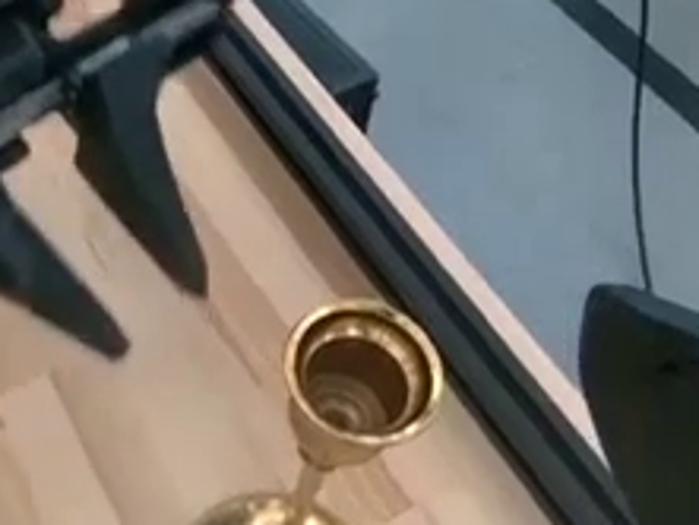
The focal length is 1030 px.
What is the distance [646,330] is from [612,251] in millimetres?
1494

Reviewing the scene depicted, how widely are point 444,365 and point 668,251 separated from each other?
4.057 feet

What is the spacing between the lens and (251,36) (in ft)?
1.570

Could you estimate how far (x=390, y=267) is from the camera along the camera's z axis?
41.5 centimetres

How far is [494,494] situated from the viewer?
0.383 m

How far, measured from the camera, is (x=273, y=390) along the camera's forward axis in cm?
39.3

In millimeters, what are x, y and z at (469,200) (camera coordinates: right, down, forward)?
(168, -94, 1582)

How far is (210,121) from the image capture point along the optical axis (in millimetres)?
465

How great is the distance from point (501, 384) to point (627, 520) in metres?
0.058

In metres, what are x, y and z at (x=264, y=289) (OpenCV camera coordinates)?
(-0.036, 0.011, 0.418)

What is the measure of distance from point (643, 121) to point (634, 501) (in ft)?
5.527

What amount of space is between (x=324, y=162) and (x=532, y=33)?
145.6 centimetres

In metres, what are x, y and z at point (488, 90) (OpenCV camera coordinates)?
(0.217, -0.282, 1.725)

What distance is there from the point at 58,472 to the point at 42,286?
4.32 inches

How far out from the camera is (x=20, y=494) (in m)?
0.354

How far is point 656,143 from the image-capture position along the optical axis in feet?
5.565

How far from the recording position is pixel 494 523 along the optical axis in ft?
1.237

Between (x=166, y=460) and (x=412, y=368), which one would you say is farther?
(x=166, y=460)

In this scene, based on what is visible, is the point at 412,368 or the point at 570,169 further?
the point at 570,169

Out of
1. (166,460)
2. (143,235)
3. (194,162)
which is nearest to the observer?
(143,235)

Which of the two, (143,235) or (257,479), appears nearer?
(143,235)

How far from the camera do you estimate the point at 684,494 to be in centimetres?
10.1

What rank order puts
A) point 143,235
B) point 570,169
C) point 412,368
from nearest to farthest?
1. point 412,368
2. point 143,235
3. point 570,169
